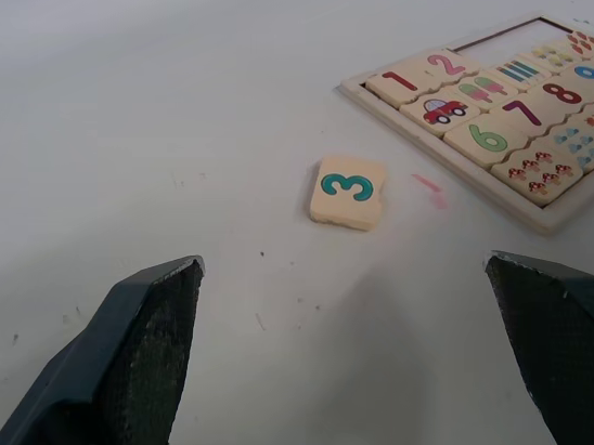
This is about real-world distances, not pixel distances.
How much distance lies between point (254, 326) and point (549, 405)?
0.08 metres

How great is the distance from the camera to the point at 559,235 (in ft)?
0.55

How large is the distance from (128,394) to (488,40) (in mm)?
302

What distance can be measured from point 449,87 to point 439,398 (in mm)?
172

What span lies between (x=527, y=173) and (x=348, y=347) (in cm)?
11.8

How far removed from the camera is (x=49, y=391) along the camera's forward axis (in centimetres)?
5.6

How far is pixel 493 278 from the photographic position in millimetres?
100

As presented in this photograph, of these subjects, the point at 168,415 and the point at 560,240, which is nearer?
the point at 168,415

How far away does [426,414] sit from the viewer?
0.12 meters

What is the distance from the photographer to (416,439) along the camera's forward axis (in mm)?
113

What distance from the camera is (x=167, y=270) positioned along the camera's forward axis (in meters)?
0.09

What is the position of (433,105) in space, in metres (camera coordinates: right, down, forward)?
(0.070, -0.060, 0.217)

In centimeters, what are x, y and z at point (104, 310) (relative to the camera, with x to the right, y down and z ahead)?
(-3.1, 1.4, 6.9)

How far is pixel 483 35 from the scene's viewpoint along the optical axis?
11.14 inches

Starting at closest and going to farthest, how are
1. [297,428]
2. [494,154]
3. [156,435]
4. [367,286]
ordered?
[156,435] < [297,428] < [367,286] < [494,154]

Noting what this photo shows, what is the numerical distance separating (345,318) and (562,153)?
140 mm

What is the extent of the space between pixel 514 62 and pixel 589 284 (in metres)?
0.23

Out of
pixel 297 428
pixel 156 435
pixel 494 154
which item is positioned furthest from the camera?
pixel 494 154

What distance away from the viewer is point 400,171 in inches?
7.37

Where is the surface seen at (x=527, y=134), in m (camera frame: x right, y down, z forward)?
(0.113, -0.043, 0.205)

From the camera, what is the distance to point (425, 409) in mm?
118

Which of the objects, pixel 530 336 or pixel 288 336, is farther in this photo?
pixel 288 336

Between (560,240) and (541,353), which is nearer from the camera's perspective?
(541,353)
